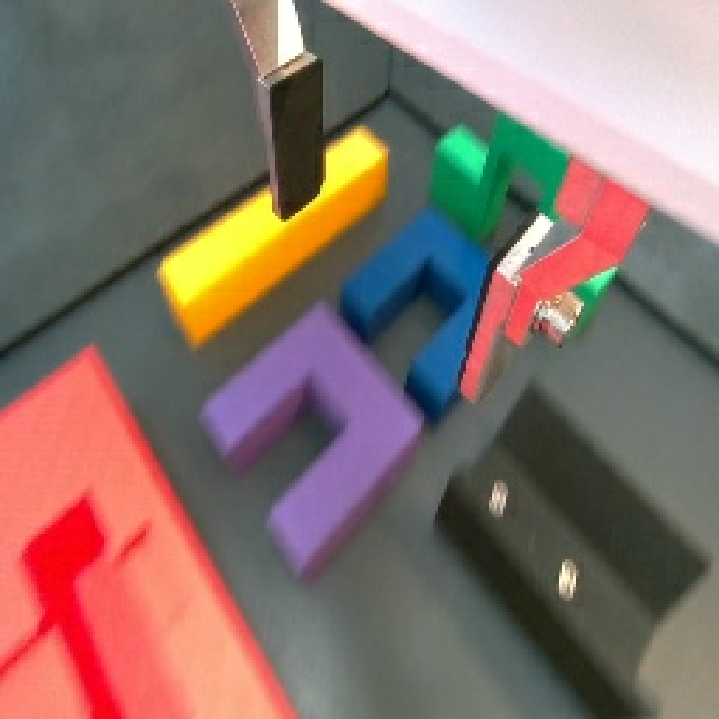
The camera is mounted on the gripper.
- point (54, 279) depth estimate: 328 millimeters
- distance the blue block at pixel (428, 240) to the black fixture at pixel (577, 537): 187 millimeters
- the black fixture at pixel (577, 537) or the blue block at pixel (428, 240) nearer camera: the black fixture
- distance from point (54, 481) to point (307, 242): 217 millimeters
- farther from lens, point (428, 228) or point (501, 324): point (428, 228)
- point (501, 324) ↔ point (54, 279) distance: 339 millimeters
- depth at point (248, 296): 344 millimeters
- point (428, 228) → point (248, 296) length: 147 millimeters
